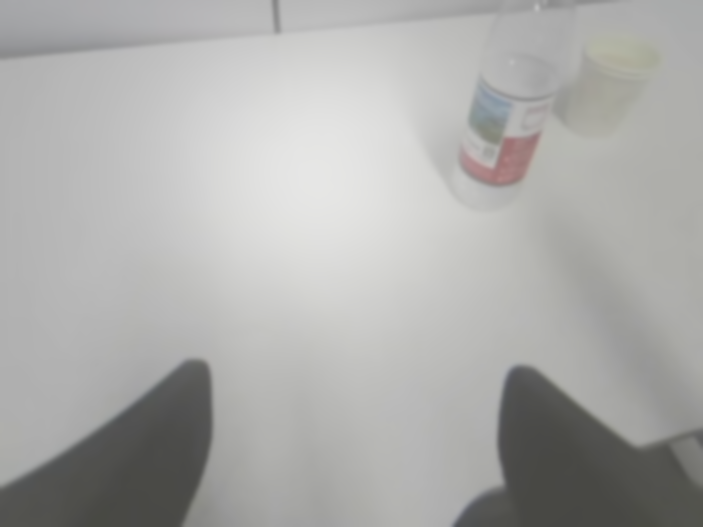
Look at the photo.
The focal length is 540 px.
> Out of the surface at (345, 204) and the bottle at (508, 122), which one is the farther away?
The surface at (345, 204) is more distant.
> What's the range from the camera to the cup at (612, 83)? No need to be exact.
Maybe 506 mm.
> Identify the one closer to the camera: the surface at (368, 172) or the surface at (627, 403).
The surface at (627, 403) is closer to the camera.
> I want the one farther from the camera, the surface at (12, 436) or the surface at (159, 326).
Farther: the surface at (159, 326)
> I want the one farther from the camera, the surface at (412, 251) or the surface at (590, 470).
My answer is the surface at (412, 251).
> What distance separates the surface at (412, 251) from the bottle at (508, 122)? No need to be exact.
About 126 mm, straight-line.
